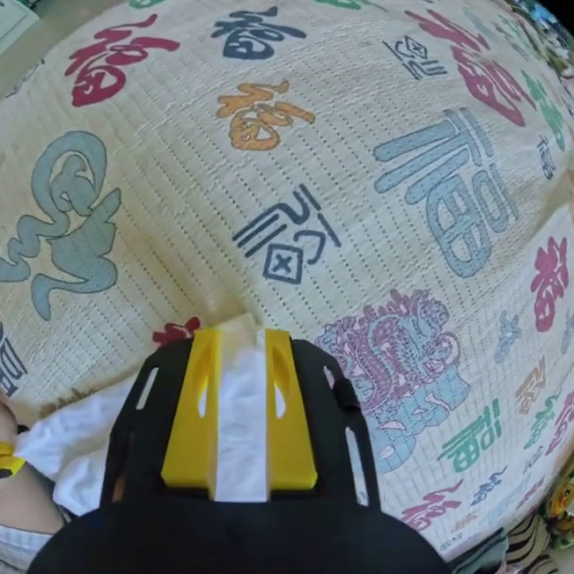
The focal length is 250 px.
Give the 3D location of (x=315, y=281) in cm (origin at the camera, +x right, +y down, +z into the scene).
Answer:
(2.3, -0.5, 20.3)

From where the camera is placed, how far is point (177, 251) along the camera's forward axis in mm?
187

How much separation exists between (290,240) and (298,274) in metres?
0.027

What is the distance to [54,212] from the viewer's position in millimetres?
165

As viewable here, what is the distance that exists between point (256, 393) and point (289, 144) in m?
0.213

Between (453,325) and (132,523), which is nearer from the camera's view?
(132,523)

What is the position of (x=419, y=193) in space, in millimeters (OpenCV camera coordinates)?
(124, -90, 212)

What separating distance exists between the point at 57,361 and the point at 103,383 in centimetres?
6.0

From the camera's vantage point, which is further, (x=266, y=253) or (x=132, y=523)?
(x=266, y=253)

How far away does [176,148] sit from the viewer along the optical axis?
181mm

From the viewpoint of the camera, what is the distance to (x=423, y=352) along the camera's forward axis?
0.730ft

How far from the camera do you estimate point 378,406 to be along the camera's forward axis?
0.723 feet

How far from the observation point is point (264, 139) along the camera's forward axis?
19.1 cm

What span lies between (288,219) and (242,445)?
213mm

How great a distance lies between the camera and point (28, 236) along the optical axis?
0.160 m

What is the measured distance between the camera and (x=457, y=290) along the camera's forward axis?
22.4cm

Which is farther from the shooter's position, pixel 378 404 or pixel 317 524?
pixel 378 404

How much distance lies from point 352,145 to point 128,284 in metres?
0.226

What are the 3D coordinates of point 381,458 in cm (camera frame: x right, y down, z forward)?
(11.7, 18.4, 22.7)

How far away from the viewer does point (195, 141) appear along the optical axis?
18.3 cm

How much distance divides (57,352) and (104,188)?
16.8cm
